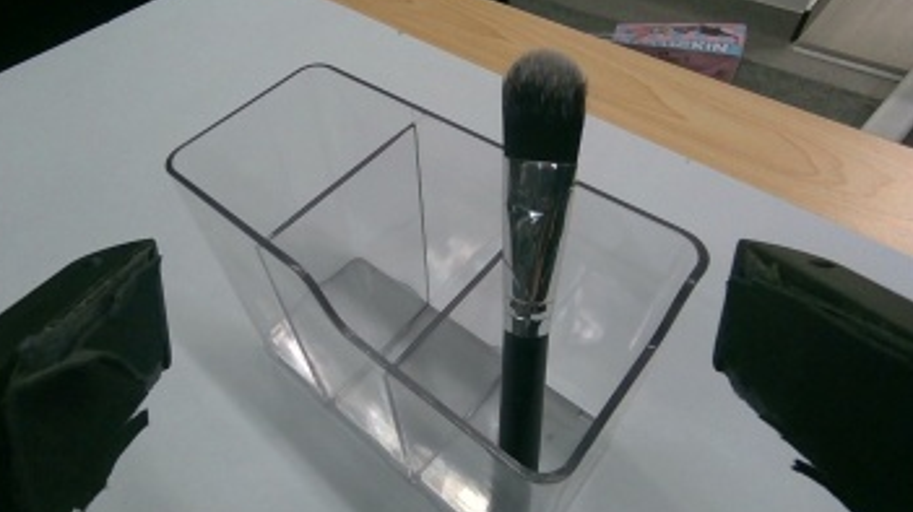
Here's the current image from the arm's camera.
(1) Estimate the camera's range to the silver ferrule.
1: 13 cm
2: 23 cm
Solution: 1
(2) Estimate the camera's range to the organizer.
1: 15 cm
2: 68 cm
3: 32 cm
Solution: 1
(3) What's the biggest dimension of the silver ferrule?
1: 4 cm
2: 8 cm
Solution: 1
